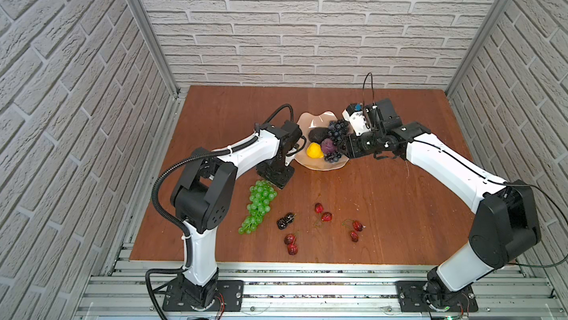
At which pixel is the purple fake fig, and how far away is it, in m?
(327, 145), 1.001 m
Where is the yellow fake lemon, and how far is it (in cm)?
(314, 149), 99.9 cm
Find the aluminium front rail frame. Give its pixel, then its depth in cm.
(288, 301), 74.9 cm
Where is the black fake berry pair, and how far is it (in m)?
(282, 223), 0.861 m
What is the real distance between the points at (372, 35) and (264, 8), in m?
0.411
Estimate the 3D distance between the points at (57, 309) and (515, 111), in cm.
133.9
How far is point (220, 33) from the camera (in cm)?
107.2
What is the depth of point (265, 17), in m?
1.023
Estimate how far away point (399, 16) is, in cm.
102.7
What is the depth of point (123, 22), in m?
0.912
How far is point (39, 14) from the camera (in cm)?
60.4
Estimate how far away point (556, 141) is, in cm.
76.1
